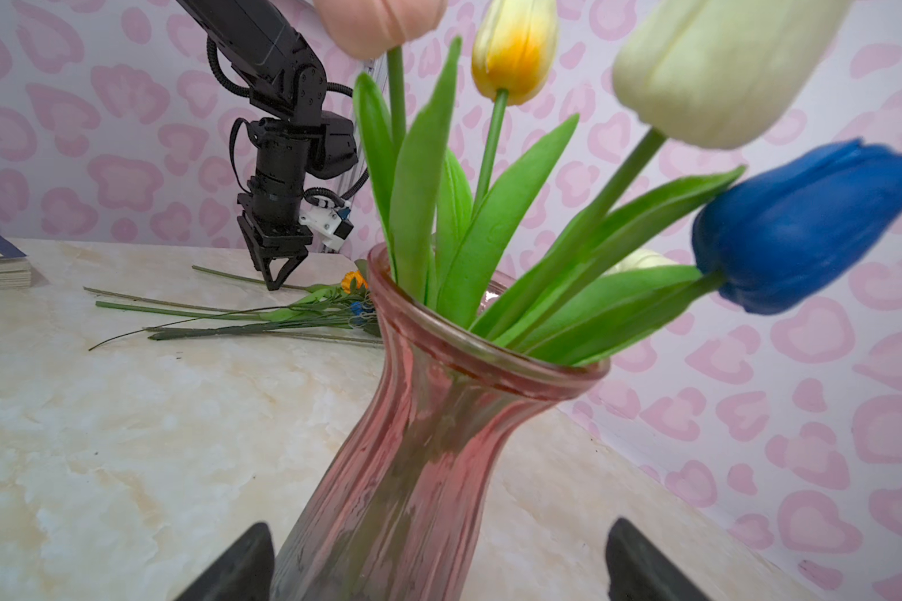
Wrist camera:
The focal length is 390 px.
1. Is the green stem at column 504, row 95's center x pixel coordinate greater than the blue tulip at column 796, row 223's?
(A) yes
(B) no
B
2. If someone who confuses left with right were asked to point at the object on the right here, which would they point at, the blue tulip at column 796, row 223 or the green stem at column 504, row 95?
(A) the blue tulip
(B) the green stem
B
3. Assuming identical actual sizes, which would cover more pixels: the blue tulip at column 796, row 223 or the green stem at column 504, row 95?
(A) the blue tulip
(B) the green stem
A
